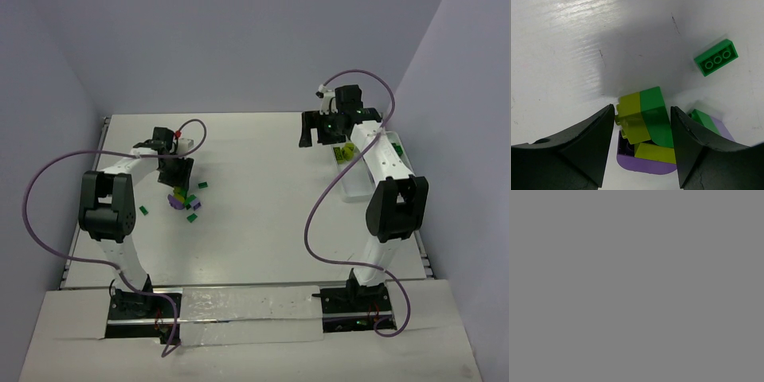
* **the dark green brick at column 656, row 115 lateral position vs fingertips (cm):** right by 1.2
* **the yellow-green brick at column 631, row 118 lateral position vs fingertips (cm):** left by 0.9
